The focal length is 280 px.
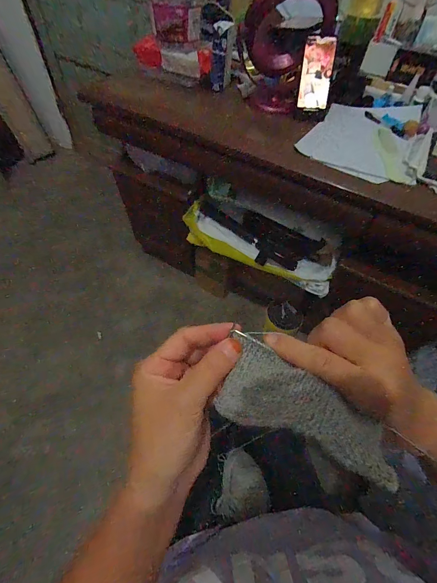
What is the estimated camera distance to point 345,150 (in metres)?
0.605

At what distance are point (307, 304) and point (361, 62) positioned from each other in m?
0.647

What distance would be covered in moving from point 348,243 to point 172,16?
0.692 metres

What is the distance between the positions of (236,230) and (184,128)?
0.324 meters

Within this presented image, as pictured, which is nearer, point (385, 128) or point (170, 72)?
point (385, 128)

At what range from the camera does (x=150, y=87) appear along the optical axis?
763 millimetres

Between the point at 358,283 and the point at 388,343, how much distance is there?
2.010ft

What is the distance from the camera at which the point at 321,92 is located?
0.658 metres

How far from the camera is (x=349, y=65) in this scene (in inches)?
29.08

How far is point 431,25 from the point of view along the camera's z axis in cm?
65.3

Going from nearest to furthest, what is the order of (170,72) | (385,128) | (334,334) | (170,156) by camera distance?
(334,334) < (385,128) < (170,72) < (170,156)

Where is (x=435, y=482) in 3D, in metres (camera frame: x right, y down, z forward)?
(0.223, 0.195, 0.289)

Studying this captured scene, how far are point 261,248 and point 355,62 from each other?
0.529 meters

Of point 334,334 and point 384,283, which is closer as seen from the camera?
point 334,334

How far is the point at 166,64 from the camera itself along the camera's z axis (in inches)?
28.72

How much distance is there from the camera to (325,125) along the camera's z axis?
2.130 ft

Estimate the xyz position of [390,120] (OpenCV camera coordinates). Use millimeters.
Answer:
(420, -416, 685)

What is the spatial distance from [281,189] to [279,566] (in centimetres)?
75.4

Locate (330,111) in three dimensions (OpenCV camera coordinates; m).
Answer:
(0.279, -0.447, 0.700)

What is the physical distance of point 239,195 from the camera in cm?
83.8

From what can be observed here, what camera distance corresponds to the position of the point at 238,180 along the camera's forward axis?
2.709 ft

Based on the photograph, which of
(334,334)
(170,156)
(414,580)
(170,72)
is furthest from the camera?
(170,156)

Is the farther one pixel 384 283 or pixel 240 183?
pixel 240 183
